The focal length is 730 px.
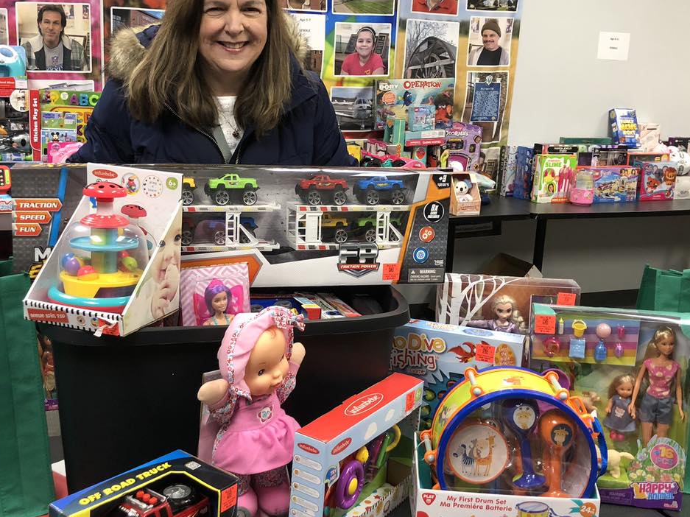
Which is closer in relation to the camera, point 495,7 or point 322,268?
point 322,268

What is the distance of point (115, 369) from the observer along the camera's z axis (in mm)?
918

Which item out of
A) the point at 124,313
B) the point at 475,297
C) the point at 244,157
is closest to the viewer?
the point at 124,313

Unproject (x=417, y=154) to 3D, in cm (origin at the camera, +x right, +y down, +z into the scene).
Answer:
(33, -48, 339)

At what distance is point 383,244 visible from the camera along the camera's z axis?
3.92 ft

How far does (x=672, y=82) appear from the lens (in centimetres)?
415

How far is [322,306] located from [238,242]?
0.17 meters

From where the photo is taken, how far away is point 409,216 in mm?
1204

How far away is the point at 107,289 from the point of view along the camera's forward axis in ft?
2.93

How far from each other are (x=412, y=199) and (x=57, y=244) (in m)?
0.56

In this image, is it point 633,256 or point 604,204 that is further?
point 633,256

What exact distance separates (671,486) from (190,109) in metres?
1.15

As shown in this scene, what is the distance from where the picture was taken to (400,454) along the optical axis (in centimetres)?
109

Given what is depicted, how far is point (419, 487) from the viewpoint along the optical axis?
99 centimetres

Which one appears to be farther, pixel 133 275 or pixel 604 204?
pixel 604 204

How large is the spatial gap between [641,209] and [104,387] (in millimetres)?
3108

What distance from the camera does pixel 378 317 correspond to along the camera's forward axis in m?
1.03

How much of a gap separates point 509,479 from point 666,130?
12.2ft

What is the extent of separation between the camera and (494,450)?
1001 millimetres

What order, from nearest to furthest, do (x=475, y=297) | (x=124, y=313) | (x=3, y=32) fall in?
(x=124, y=313)
(x=475, y=297)
(x=3, y=32)

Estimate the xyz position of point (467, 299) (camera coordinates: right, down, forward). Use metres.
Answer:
(0.23, 0.08, 1.37)

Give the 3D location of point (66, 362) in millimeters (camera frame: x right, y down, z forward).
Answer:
(-356, 133, 912)

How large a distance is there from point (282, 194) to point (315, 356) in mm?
277
